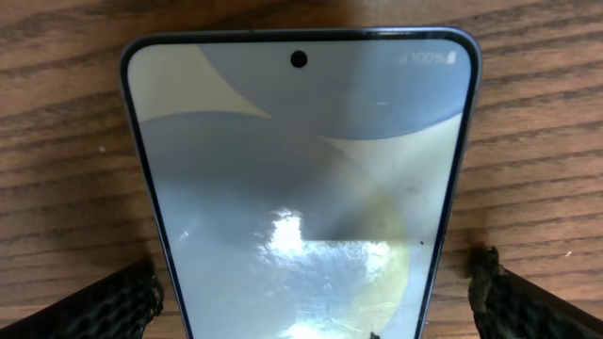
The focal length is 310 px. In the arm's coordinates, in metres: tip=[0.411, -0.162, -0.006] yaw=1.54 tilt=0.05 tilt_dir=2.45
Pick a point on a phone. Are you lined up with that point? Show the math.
Phone: at (300, 125)
Where the gripper would land: (299, 278)
Offset right in the image ~ -0.001 m
Offset up in the image ~ 0.050 m
Image right, in the arm's axes = (cos(yaw), sin(yaw)) = (cos(1.54), sin(1.54)) = (0.031, 1.000)
Image up, in the arm's axes = (-sin(yaw), cos(yaw)) = (-1.000, 0.031)
Move = offset right * image right + offset up * image up = -0.001 * (0.031, 1.000) + 0.050 * (-1.000, 0.031) = (-0.050, 0.001) m
Goal = tip + move = (0.411, -0.162) + (-0.050, 0.001) = (0.361, -0.161) m
Distance to move = sqrt((-0.050)**2 + 0.001**2) = 0.050 m
Lined up (within 0.02 m)? 0.050 >= 0.02, so no
